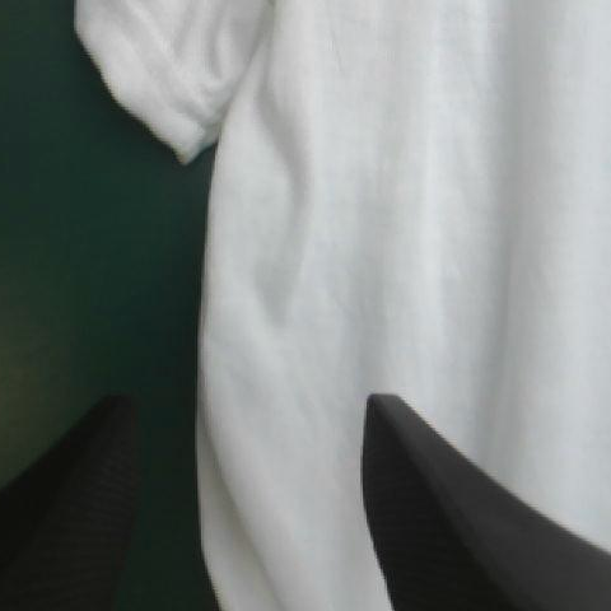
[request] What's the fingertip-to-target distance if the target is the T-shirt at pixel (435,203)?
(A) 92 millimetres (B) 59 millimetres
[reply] A
